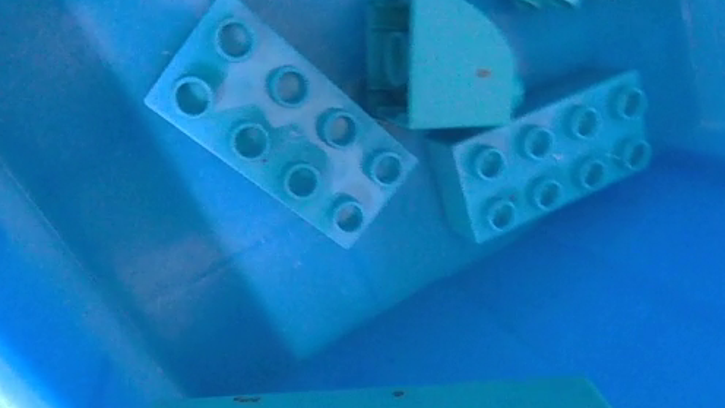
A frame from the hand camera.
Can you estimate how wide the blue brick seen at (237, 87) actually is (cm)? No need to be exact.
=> Roughly 3 centimeters.
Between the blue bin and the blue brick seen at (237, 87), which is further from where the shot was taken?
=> The blue bin.
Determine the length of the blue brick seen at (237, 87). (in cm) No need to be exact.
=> Roughly 6 centimeters.
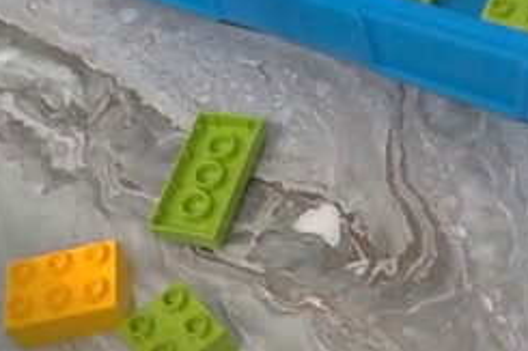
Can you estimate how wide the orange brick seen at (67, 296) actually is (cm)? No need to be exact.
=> Roughly 4 centimeters.
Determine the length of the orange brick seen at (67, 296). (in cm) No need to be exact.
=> Roughly 5 centimeters.
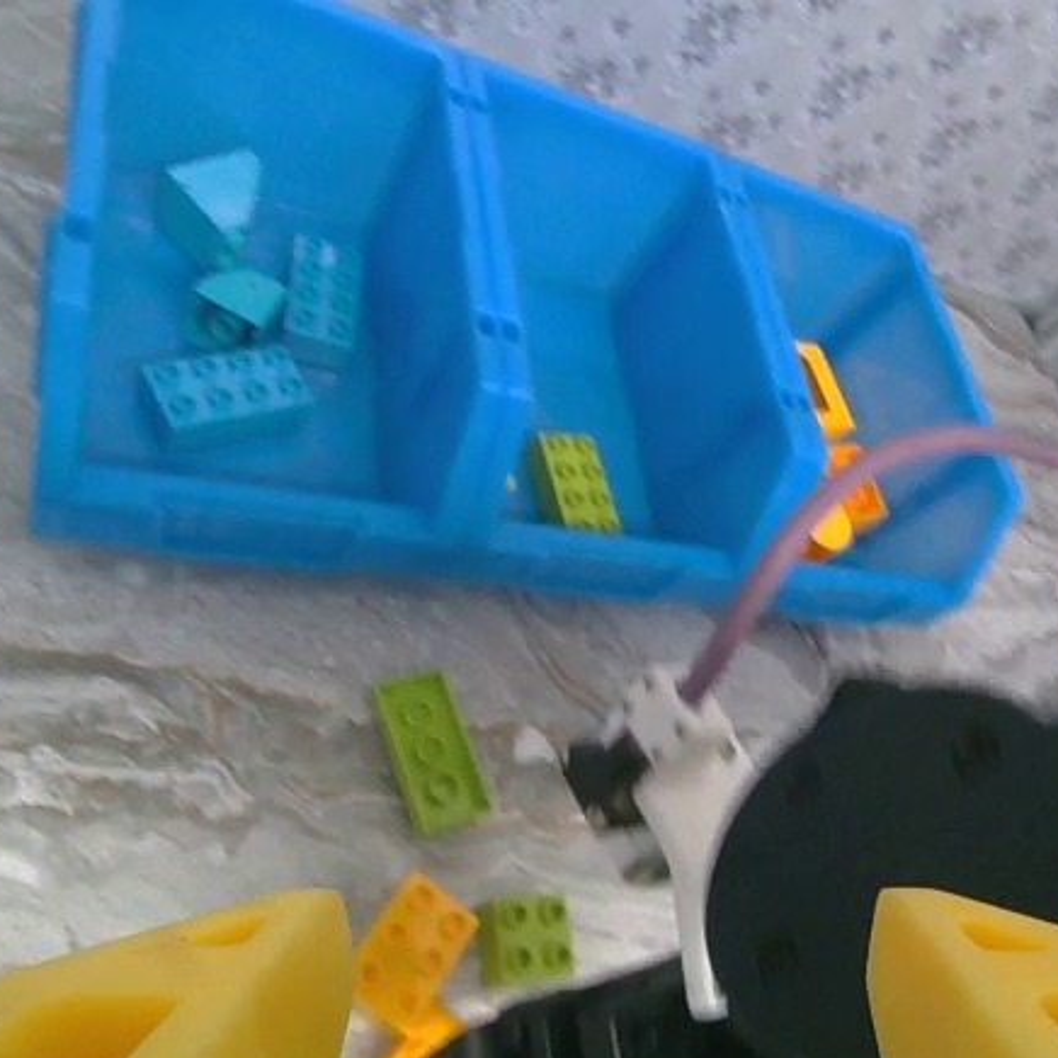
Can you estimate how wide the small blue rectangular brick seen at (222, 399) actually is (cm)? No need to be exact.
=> Roughly 4 centimeters.
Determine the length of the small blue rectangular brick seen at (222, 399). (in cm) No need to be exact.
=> Roughly 6 centimeters.
